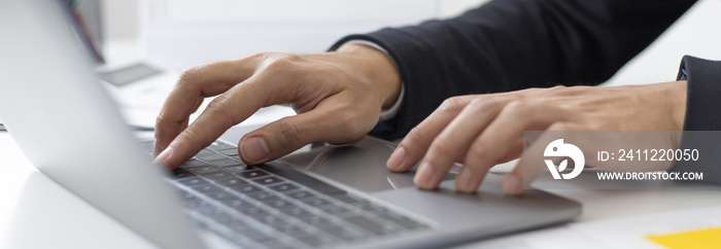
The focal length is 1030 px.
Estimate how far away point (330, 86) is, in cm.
59.0
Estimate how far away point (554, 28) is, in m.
0.753
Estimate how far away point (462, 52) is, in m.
0.697
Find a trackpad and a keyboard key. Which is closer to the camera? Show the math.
Trackpad: at (355, 166), depth ~ 51.3 cm
Keyboard key: at (367, 224), depth ~ 40.8 cm
Comparison: 40.8 < 51.3
Closer: keyboard key
